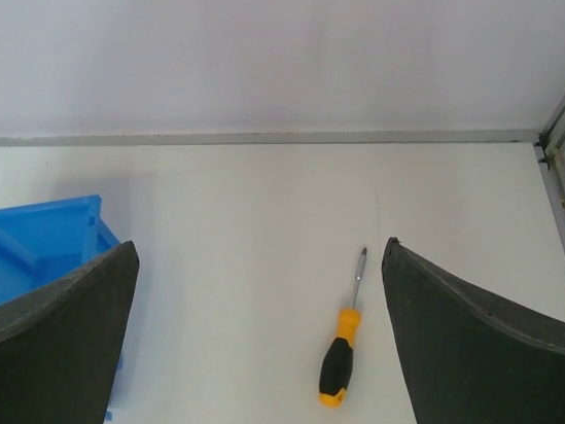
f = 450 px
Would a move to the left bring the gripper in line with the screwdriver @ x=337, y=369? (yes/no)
No.
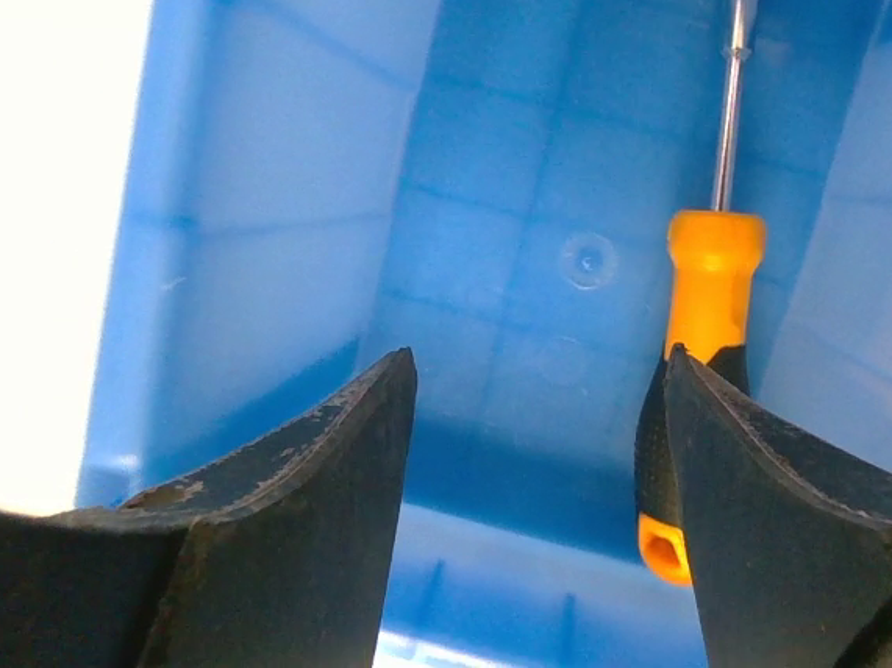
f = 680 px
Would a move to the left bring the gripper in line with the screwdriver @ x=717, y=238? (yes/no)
No.
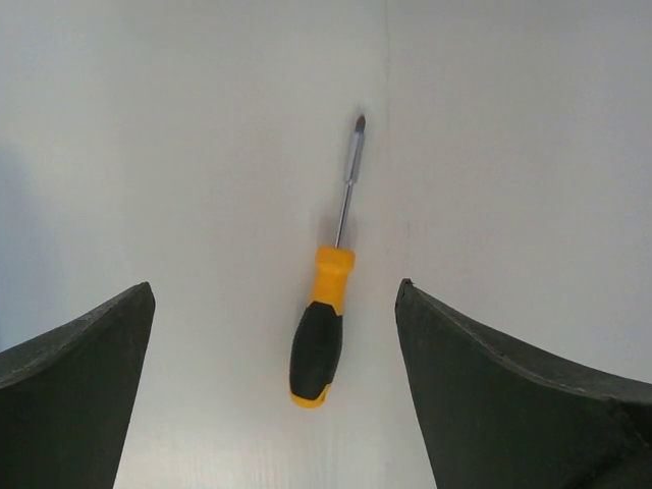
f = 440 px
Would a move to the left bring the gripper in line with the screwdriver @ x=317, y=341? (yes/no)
No.
